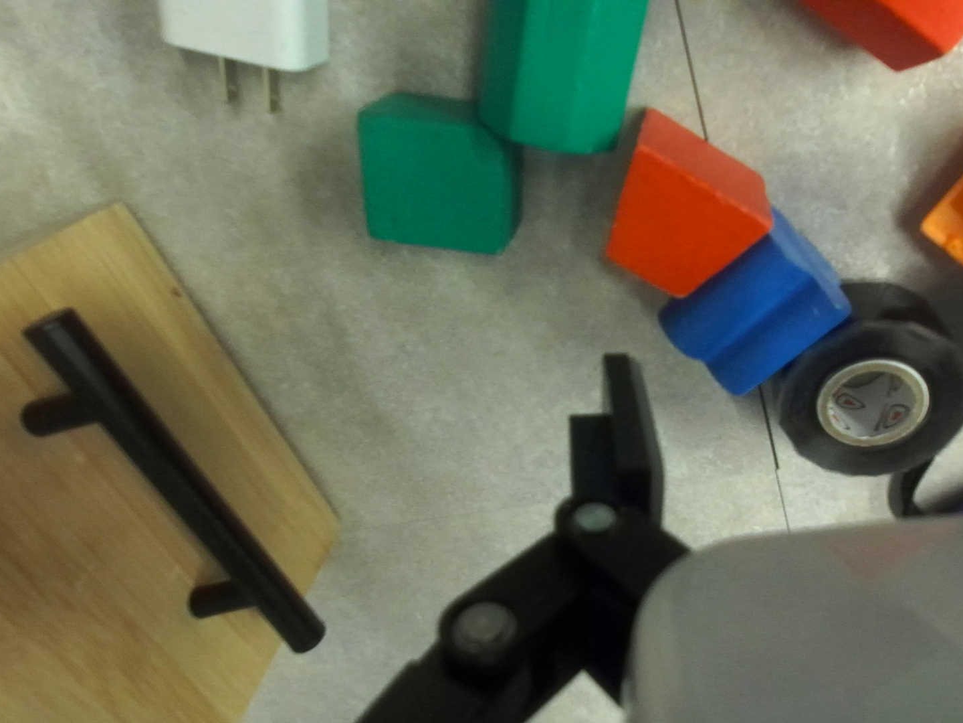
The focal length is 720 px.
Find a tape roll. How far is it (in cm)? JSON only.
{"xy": [876, 387], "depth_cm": 21.4}
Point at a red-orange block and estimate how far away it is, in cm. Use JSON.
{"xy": [693, 214], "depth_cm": 18.0}
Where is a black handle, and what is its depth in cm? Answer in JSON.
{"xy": [105, 400], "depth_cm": 18.2}
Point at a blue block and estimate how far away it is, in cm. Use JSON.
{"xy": [747, 322], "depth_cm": 19.9}
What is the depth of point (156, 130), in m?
0.23
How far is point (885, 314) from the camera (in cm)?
20.6
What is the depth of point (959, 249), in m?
0.20
